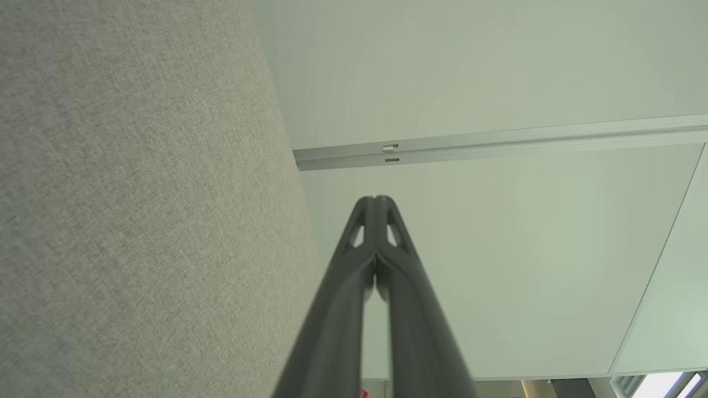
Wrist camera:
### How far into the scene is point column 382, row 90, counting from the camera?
About 69.2 centimetres

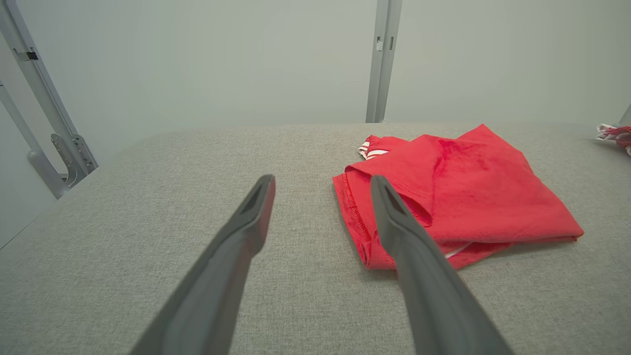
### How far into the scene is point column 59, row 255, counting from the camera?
About 22.9 centimetres

